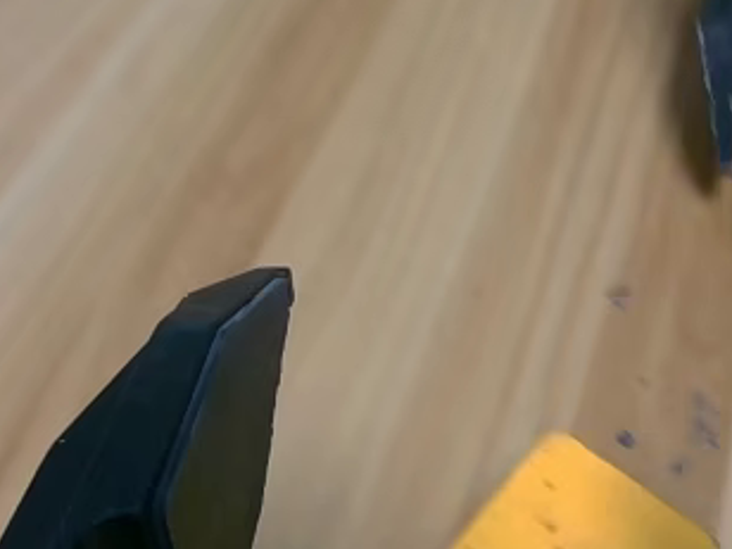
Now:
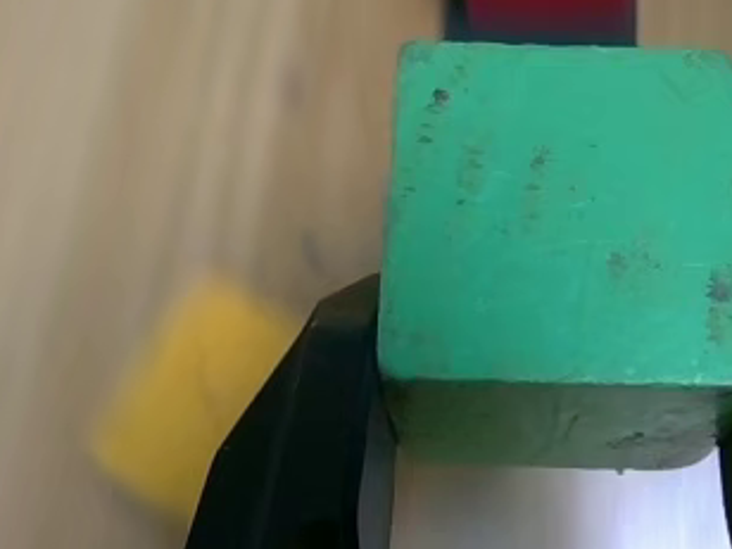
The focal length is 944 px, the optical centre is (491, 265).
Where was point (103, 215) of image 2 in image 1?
[442, 383]
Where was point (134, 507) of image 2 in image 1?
out of view
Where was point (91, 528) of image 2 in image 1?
out of view
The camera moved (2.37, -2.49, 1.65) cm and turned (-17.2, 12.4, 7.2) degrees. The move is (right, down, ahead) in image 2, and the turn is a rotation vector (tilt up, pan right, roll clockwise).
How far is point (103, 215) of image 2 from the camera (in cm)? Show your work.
In image 1: (442, 383)
Lens distortion: small
Corrected for the turn = (442, 383) rotated by (17.2, -12.4, -7.2) degrees = (227, 115)
Disparity in x = 227 - 103 = 124 px
Pixels from centre = 227 - 491 = -264 px
Depth = (focal length * move right - pixels from centre * move ahead) / disparity = (944 * 2.37 - (-264) * 1.65) / 124 = (2237.28 - (-435.6)) / 124 = 2672.88 / 124 = 21.6 cm
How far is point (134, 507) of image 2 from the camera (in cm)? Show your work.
In image 1: out of view, so can't triangulate
Depth by eye ~ 19.0 cm
